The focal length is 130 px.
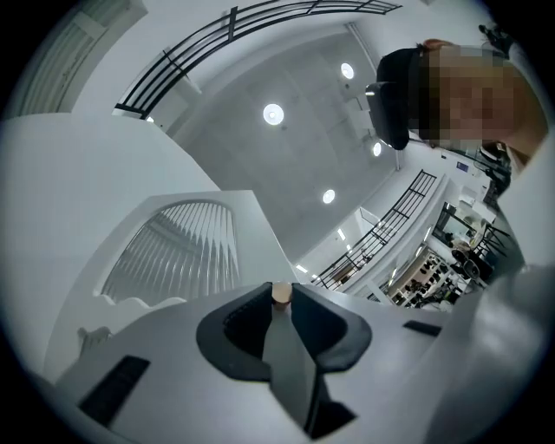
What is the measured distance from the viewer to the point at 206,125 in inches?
123.69

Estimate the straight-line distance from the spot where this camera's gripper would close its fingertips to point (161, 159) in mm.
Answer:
1470

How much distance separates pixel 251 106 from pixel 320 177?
357.2 centimetres

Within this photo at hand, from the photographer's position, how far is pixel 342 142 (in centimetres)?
444.7

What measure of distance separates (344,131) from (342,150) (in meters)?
0.761

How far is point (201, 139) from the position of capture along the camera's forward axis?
3323 millimetres

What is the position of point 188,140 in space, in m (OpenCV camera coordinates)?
(-2.759, -2.460, 3.201)

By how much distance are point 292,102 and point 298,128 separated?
886 mm

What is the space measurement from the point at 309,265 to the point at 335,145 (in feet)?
20.484

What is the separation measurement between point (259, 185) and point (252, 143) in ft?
4.826

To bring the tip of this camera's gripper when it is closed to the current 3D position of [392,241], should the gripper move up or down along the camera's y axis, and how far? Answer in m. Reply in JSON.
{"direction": "down", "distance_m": 0.572}

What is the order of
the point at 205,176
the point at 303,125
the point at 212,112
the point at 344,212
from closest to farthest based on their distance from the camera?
1. the point at 205,176
2. the point at 212,112
3. the point at 303,125
4. the point at 344,212

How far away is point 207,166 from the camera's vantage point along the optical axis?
12.703ft

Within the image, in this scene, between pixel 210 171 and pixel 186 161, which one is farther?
pixel 210 171

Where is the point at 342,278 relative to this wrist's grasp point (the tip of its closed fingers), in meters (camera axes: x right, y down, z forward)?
(2.518, 2.226, 4.533)

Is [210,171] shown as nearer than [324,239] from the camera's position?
Yes

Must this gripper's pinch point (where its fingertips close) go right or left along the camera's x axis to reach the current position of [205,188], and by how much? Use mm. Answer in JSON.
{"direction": "left", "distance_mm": 831}

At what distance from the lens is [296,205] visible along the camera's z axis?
5.515m

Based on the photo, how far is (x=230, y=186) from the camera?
446.1cm

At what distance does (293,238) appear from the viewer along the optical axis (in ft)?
20.400

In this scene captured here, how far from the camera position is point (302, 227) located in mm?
6105

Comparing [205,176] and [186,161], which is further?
[205,176]

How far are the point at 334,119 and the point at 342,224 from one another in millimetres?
4717

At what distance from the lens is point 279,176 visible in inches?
185.16

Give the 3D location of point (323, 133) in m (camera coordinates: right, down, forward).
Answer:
(1.643, -3.210, 4.139)

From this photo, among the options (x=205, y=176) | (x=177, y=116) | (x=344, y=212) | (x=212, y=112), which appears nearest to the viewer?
(x=205, y=176)

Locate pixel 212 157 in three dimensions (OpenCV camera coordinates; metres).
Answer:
(-2.158, -2.065, 3.756)
